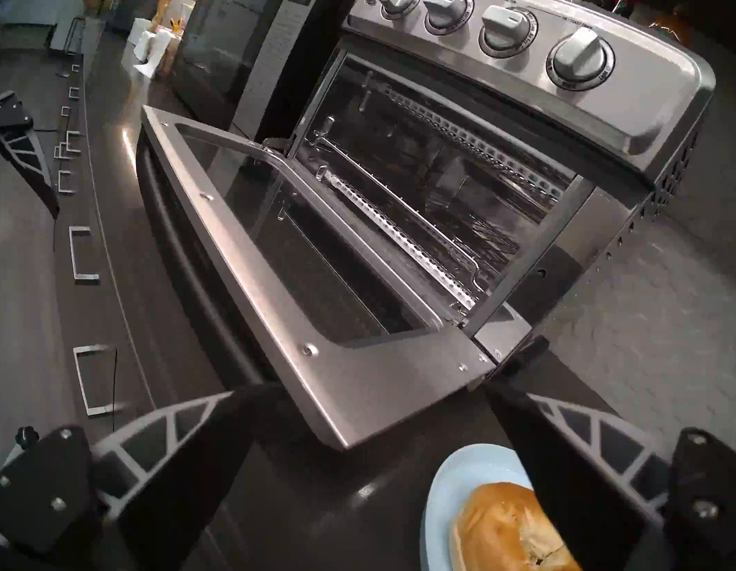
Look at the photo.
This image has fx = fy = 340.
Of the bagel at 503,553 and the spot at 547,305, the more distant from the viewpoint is the spot at 547,305.
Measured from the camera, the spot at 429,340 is 24.1 centimetres away.
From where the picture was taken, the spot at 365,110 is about 38.5 centimetres away.
